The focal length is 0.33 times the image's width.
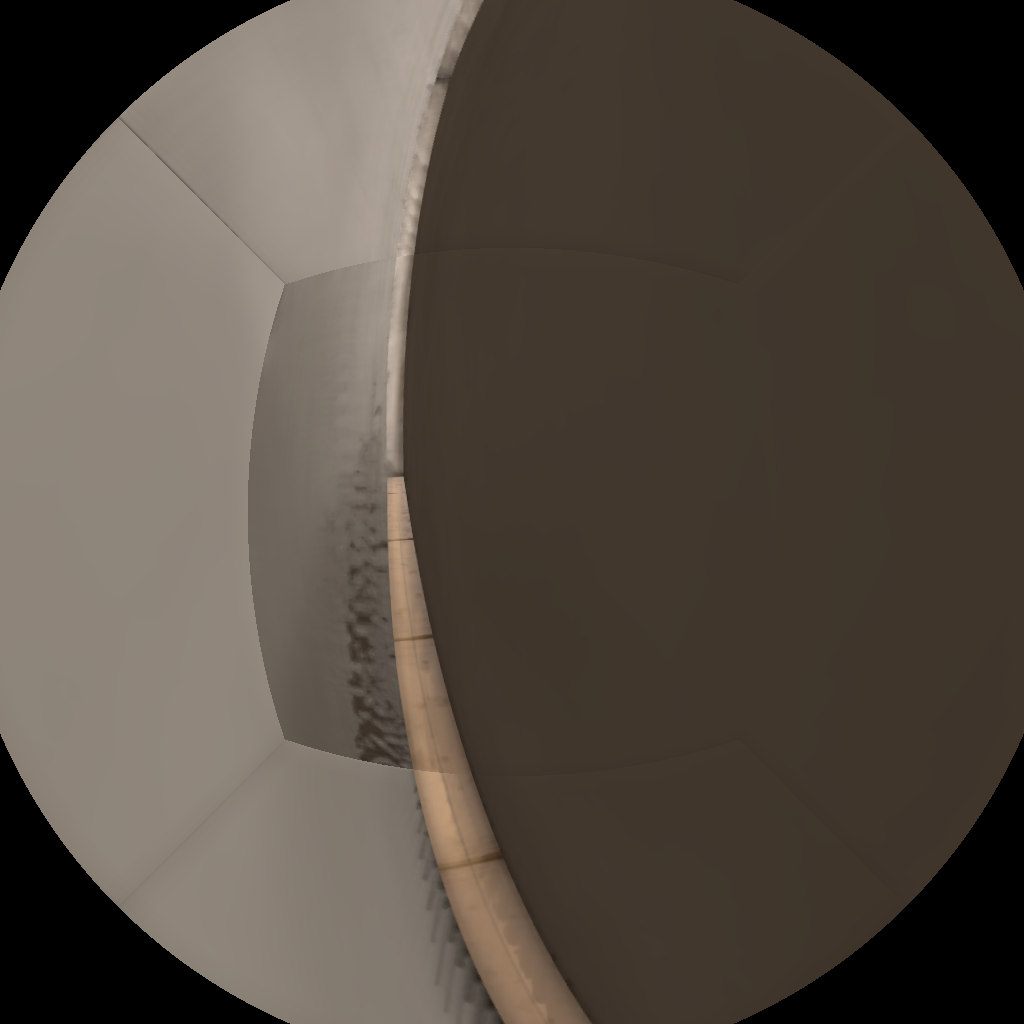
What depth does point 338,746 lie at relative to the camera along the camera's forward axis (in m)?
0.097

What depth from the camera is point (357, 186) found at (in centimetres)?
12.2

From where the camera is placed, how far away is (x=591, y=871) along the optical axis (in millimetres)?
103

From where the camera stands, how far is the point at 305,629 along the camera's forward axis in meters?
0.095

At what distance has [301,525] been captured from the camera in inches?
4.18

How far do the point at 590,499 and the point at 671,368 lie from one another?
53mm

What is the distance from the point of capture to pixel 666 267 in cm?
6.5

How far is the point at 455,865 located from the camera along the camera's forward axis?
29.7 centimetres

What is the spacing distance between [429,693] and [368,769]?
56.1cm

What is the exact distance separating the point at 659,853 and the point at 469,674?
1.035 feet

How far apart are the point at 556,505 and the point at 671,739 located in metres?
0.097

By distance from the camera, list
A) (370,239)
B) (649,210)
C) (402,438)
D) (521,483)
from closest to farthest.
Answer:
(649,210) < (521,483) < (370,239) < (402,438)

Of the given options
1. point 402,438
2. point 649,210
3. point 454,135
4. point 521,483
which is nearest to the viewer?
point 649,210

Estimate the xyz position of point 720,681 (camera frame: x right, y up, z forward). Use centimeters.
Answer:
(4.8, -3.9, 6.1)

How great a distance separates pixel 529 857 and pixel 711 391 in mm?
384

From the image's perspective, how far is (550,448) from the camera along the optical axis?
13.8 cm

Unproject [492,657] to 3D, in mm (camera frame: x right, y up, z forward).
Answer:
(-16, -116, 251)

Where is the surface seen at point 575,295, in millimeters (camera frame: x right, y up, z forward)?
(24, 82, 107)

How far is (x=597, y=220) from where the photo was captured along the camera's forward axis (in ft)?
0.280

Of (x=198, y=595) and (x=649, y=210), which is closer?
(x=198, y=595)

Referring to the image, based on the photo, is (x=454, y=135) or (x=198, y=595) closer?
(x=198, y=595)

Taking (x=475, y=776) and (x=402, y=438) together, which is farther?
(x=402, y=438)

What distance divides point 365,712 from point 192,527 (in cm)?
19.1
